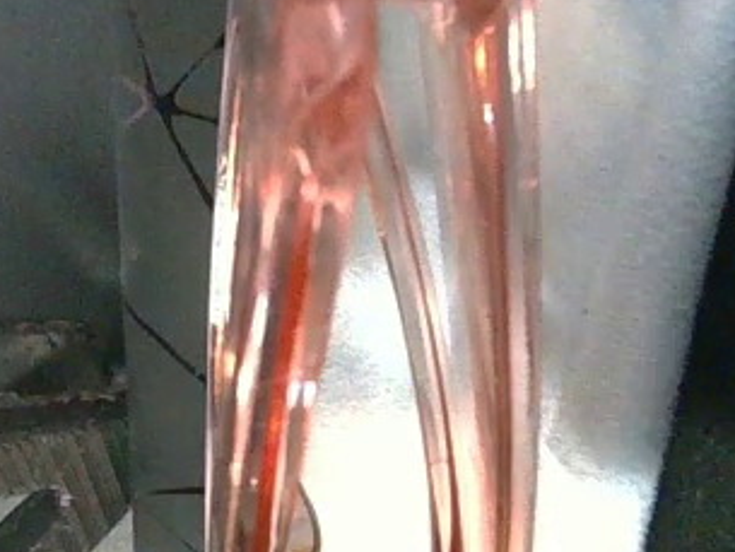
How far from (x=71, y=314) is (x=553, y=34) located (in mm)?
85

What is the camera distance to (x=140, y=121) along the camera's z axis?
10.3 cm

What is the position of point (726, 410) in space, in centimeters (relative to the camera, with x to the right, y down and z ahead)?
(4.0, 1.6, 11.5)

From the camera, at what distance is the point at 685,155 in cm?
10.7

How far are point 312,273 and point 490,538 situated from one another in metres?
0.046

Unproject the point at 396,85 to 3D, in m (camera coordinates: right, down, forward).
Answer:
(0.003, -0.020, 0.104)

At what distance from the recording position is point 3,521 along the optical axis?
126mm

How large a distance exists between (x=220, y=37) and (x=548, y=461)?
0.217 feet

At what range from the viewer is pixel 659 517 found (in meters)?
0.122

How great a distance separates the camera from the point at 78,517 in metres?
0.123

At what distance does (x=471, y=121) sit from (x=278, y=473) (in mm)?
44

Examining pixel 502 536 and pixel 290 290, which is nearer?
pixel 290 290

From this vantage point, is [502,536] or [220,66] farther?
[502,536]

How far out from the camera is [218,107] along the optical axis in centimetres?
9.9

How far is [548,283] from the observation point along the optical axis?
0.378 feet

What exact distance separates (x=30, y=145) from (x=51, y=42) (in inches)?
0.66

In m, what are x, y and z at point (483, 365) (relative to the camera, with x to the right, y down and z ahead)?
(0.013, 0.011, 0.116)

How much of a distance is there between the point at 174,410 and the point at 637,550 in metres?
0.061

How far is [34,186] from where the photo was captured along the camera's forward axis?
14.0 cm

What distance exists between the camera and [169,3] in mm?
99
